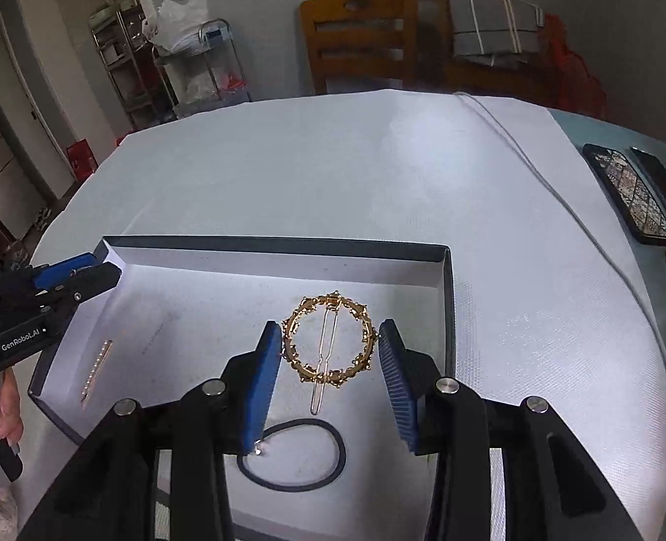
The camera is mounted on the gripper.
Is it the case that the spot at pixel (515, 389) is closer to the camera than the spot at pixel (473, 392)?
no
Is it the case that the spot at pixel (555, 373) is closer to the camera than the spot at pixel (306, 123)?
yes
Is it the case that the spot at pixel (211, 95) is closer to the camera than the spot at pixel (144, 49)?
yes
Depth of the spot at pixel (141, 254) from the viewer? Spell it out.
nine inches
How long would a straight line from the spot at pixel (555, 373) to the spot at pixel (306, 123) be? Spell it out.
fifteen inches
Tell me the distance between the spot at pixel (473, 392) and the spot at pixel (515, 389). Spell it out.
four inches
